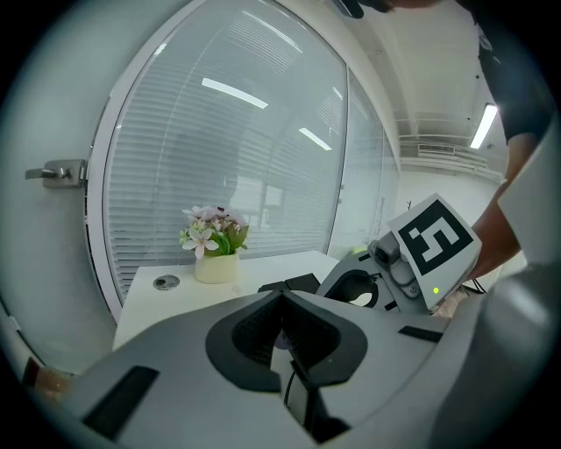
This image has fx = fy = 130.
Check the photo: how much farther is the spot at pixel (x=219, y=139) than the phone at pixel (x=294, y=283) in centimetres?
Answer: 15
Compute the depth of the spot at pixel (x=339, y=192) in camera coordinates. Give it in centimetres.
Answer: 80
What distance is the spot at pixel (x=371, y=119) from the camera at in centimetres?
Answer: 103
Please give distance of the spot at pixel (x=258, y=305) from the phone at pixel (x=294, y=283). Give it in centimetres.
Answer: 15
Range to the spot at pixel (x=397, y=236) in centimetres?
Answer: 11
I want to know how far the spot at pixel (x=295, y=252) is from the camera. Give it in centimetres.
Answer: 68
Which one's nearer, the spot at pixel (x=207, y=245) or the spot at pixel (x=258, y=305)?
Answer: spot at pixel (x=258, y=305)
